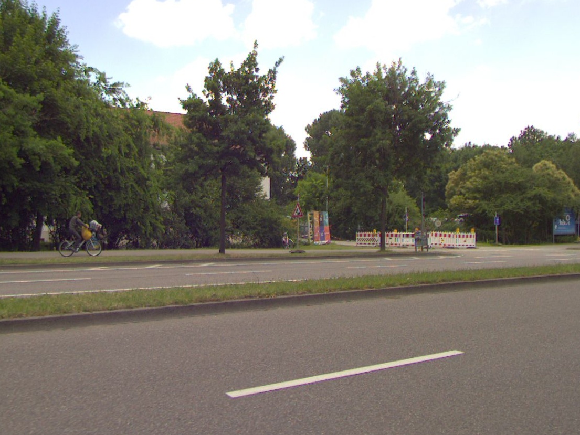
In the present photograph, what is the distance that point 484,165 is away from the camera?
5351cm

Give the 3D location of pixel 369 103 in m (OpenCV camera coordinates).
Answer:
(3.71, -5.30, 25.74)

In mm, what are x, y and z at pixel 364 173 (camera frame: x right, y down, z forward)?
(3829, -2260, 28361)

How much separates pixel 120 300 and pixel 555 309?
266 inches

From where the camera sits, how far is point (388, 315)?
25.6ft

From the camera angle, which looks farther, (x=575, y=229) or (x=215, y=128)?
(x=575, y=229)

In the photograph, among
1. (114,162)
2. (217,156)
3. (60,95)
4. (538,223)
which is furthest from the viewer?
(538,223)

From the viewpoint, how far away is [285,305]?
8.19 meters

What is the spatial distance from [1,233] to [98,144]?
7.79 metres

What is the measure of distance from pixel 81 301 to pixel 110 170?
19.8 meters

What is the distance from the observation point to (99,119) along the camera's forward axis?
84.5 feet

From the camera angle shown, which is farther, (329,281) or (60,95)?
(60,95)

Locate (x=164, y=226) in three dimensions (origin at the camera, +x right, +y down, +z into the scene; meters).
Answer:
(-7.54, 0.55, 30.09)

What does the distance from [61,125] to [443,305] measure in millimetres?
22245

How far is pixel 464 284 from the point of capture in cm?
1142

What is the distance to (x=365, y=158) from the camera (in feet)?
100

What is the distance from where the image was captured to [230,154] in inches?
831

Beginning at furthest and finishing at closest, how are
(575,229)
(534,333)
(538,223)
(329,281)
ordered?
1. (575,229)
2. (538,223)
3. (329,281)
4. (534,333)

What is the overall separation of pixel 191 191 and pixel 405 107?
525 inches

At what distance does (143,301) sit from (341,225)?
179ft

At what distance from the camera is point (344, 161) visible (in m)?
29.0

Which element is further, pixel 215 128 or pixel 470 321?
pixel 215 128

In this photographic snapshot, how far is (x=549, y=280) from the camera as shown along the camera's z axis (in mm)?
12616
